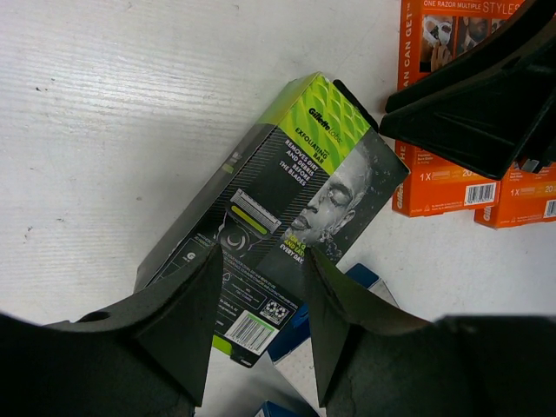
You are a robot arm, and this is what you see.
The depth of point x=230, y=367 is 296 mm.
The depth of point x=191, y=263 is 119 mm.
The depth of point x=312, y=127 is 209 mm.
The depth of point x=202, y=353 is 112 mm.
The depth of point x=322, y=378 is 95 mm.
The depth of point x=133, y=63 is 219 mm.
